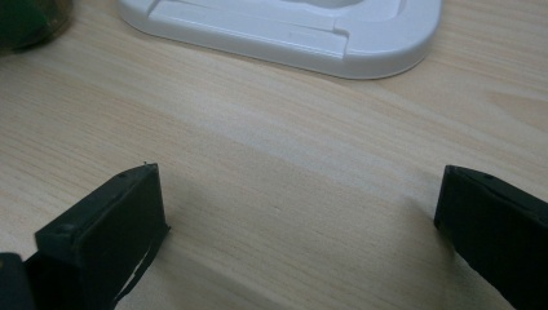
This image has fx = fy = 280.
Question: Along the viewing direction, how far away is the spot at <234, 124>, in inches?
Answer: 5 inches

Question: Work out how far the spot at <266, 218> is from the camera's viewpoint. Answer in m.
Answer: 0.10 metres

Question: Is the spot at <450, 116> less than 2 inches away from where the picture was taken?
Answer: No

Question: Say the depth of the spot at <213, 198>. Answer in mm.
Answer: 101 millimetres

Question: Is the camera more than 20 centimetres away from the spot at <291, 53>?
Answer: No

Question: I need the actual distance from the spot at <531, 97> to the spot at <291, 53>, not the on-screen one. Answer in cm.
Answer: 11 centimetres

